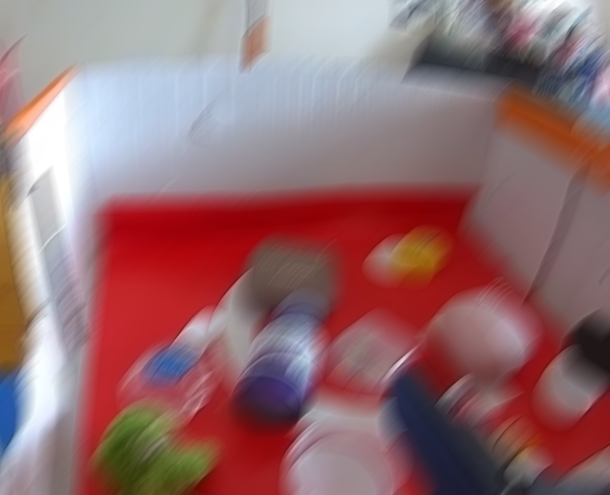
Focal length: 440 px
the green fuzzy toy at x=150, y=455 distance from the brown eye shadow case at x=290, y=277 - 12.3 cm
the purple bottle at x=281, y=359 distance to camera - 17.0 cm
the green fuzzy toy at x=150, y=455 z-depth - 12.5 cm
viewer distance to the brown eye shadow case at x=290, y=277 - 22.9 cm
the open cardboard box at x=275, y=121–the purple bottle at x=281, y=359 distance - 13.3 cm
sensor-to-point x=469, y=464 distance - 7.2 cm
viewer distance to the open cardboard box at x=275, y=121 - 23.9 cm
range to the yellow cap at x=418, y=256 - 26.5 cm
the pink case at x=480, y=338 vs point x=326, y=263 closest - The pink case at x=480, y=338
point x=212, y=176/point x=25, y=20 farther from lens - Point x=25, y=20
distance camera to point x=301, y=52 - 114.6 cm
